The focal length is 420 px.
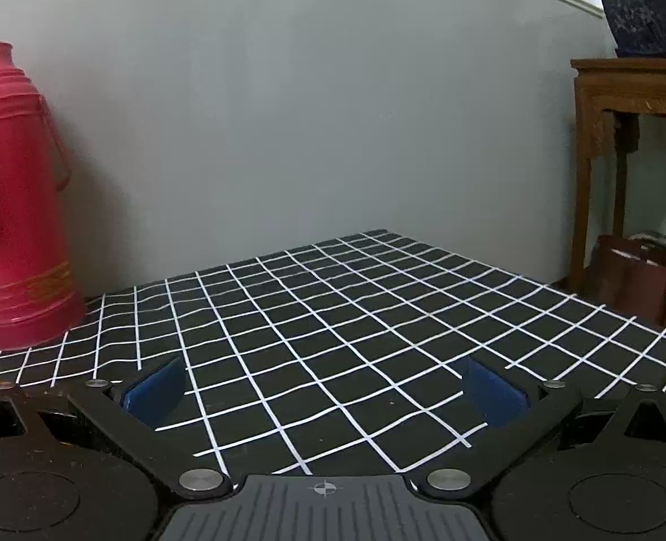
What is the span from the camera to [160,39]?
501 mm

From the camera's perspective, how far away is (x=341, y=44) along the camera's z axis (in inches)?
24.50

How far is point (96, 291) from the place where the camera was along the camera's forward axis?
547mm

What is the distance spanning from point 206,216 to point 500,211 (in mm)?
619

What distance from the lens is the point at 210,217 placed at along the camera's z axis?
60.1 cm

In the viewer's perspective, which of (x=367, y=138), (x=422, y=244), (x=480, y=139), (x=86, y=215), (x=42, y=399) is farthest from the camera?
(x=480, y=139)

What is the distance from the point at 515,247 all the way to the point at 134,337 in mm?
828

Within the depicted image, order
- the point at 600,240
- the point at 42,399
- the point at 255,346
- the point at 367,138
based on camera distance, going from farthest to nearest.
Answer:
1. the point at 600,240
2. the point at 367,138
3. the point at 255,346
4. the point at 42,399

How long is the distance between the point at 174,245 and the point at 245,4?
38.2 centimetres

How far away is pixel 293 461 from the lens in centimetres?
24.3

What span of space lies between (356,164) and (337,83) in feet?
0.46

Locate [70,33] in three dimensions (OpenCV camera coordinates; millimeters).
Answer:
(-366, -329, 438)

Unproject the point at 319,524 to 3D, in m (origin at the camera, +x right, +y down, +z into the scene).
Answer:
(-0.002, 0.034, 0.049)

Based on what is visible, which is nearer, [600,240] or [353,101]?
[353,101]

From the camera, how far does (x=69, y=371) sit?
0.35 meters

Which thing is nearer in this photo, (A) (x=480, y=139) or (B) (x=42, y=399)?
(B) (x=42, y=399)

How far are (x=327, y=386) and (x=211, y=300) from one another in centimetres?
23.1

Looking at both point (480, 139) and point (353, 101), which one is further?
point (480, 139)

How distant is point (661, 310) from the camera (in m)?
0.72

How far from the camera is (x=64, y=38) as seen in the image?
436 mm

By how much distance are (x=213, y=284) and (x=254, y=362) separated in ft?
0.71

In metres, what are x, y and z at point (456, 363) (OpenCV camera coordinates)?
(0.100, 0.075, 0.327)

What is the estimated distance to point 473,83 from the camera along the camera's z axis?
2.495 ft
